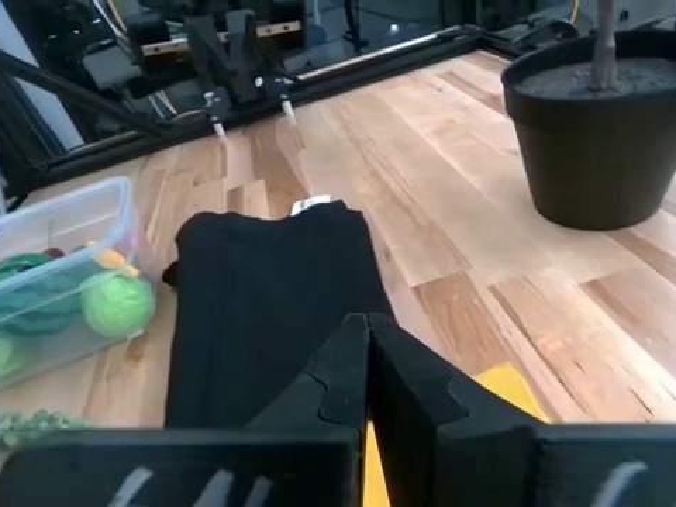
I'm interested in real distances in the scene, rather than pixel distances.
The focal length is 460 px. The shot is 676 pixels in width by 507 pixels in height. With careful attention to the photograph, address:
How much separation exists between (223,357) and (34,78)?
557 millimetres

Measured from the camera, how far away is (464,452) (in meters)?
0.049

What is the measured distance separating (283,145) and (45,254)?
31.8 cm

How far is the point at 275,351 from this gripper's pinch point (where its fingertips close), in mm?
172

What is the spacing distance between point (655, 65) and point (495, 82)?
0.986ft

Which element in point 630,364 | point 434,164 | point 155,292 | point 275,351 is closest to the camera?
point 630,364

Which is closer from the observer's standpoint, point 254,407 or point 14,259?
point 254,407

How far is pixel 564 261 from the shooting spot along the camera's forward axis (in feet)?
0.972

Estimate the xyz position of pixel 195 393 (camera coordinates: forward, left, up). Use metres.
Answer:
(0.264, 0.084, -0.082)

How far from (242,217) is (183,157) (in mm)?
298

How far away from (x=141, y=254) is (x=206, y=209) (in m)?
0.151

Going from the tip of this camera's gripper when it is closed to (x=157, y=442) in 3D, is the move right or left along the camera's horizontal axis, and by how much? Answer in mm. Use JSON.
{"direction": "left", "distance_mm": 22}

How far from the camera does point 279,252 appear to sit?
0.356m

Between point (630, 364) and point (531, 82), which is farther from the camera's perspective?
point (531, 82)

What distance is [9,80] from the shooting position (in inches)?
24.85

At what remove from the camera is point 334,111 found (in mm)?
642

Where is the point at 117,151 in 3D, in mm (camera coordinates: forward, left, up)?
(688, 338, 157)

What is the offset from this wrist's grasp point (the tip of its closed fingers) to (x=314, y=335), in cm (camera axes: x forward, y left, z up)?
(16.7, 2.2, -3.1)

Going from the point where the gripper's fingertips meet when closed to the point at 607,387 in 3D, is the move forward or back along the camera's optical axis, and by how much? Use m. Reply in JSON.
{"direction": "forward", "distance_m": 0.111}

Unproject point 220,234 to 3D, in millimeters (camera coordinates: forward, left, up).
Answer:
(375, 97, 16)

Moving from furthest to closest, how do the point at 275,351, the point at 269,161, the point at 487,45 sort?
1. the point at 487,45
2. the point at 269,161
3. the point at 275,351

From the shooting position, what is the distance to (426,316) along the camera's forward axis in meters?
0.285

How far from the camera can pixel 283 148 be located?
574mm

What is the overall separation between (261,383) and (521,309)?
15.9 cm

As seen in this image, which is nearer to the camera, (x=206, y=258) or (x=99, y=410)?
(x=99, y=410)

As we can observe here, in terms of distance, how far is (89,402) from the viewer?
291 mm

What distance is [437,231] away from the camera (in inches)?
13.95
